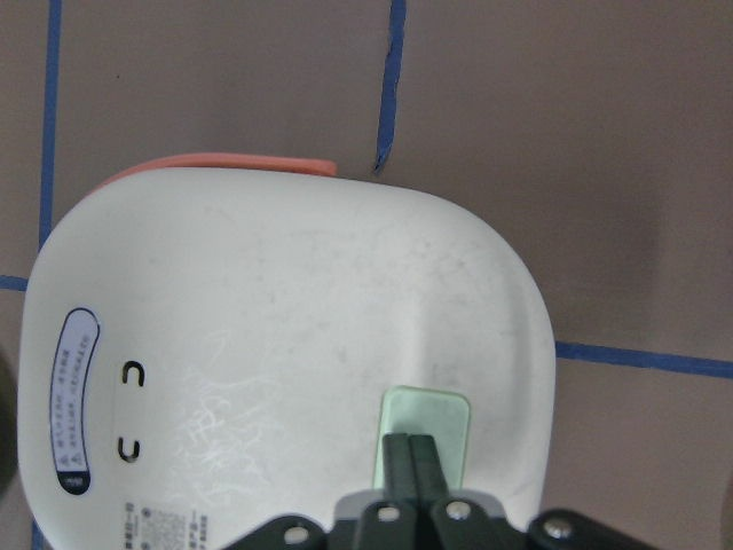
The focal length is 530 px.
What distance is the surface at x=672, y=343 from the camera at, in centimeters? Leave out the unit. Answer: 31.6
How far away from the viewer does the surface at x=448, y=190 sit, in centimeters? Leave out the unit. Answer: 33.3
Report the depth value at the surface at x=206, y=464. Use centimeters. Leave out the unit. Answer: 17.2
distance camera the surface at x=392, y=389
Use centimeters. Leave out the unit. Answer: 16.1
